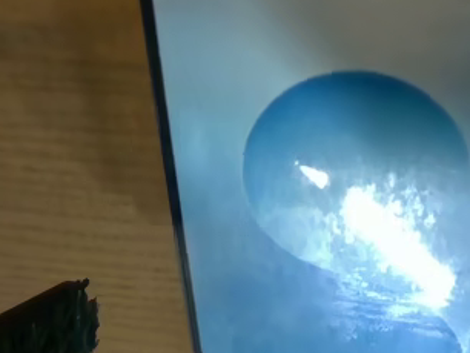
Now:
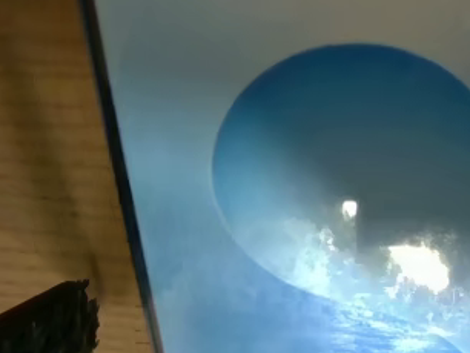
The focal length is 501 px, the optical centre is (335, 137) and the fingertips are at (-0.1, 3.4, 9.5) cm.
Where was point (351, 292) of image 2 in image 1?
[351, 267]
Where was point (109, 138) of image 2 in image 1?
[163, 147]
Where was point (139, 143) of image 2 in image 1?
[186, 148]
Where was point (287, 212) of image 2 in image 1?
[300, 200]
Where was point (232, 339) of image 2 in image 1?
[253, 306]
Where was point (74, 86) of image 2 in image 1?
[135, 101]
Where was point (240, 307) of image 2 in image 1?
[260, 278]
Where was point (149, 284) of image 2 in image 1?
[188, 261]
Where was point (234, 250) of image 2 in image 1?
[257, 232]
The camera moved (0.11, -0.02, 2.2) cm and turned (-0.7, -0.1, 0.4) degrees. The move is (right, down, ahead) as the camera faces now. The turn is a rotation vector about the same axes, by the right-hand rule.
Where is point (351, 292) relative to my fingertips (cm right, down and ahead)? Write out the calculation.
In image 1: (351, 267)
Lens distortion: small
With the camera's turn undone = (351, 267) rotated by (0.7, 0.1, -0.4) degrees = (353, 260)
Disparity in y = 260 - 292 = -32 px
Pixels from centre = 260 - 137 = 123 px
Depth = (focal length * move down - pixels from centre * move ahead) / disparity = (501 * (-0.02) - 123 * 2.2) / (-32) = (-10.02 - 270.6) / (-32) = -280.62 / (-32) = 8.8 cm
Right of the camera = (x - centre x) * depth / focal length = (351 - 335) * 8.8 / 501 = 0.3 cm
Down from the camera = (y - centre y) * depth / focal length = (292 - 137) * 8.8 / 501 = 2.7 cm
From the fingertips = (right, down, depth) - fingertips = (0.3, 2.7, 8.8) - (-0.1, 3.4, 9.5) = (0.4, -0.7, -0.7) cm
If I closed now, would that point be between the fingertips? yes
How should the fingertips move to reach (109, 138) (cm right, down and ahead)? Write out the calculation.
In image 1: (163, 147)
Lens distortion: small
With the camera's turn undone = (163, 147) rotated by (0.7, 0.1, -0.4) degrees = (164, 142)
Disparity in x = 164 - 109 = 55 px
Pixels from centre = 164 - 335 = -171 px
Depth = (focal length * move right - pixels from centre * move ahead) / disparity = (501 * 0.11 - (-171) * 2.2) / 55 = (55.11 - (-376.2)) / 55 = 431.31 / 55 = 7.8 cm
Right of the camera = (x - centre x) * depth / focal length = (109 - 335) * 7.8 / 501 = -3.5 cm
Down from the camera = (y - centre y) * depth / focal length = (138 - 137) * 7.8 / 501 = 0.0 cm
From the fingertips = (right, down, depth) - fingertips = (-3.5, 0.0, 7.8) - (-0.1, 3.4, 9.5) = (-3.4, -3.4, -1.7) cm
If I closed now, would that point be between the fingertips? no
